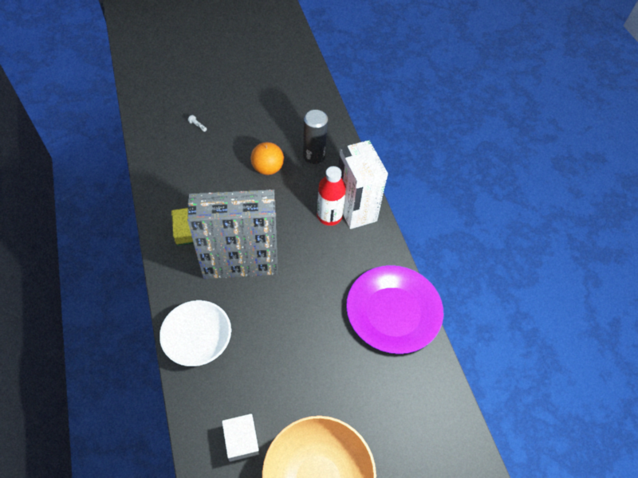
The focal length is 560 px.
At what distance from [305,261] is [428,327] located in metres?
0.292

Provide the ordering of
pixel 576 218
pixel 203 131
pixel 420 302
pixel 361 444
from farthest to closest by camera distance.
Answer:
1. pixel 576 218
2. pixel 203 131
3. pixel 420 302
4. pixel 361 444

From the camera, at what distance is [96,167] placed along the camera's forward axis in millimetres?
2105

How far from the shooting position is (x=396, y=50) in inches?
99.58

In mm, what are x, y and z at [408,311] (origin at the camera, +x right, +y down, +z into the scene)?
(183, 147, 1149)

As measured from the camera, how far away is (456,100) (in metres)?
2.372

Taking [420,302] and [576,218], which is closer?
[420,302]

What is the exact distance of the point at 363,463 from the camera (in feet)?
3.157

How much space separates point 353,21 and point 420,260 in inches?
51.11

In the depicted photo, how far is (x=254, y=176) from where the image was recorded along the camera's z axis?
1326 mm

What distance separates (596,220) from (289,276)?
4.590 ft

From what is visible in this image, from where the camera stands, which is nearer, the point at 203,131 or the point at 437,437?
the point at 437,437

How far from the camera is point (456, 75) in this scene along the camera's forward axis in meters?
2.457

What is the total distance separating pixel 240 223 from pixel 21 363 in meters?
0.744

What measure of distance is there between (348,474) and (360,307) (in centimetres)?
32.0

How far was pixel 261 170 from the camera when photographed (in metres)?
1.293

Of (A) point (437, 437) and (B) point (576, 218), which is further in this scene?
(B) point (576, 218)

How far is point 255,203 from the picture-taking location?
1.017 meters

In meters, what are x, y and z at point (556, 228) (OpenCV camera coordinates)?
(0.858, -0.039, 2.039)

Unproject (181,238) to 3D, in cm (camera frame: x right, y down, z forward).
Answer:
(-29.1, -0.1, 119.4)

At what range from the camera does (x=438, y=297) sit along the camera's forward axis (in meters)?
1.149

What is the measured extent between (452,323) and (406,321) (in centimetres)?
73.8

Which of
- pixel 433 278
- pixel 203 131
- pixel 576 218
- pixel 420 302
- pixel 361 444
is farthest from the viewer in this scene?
pixel 576 218
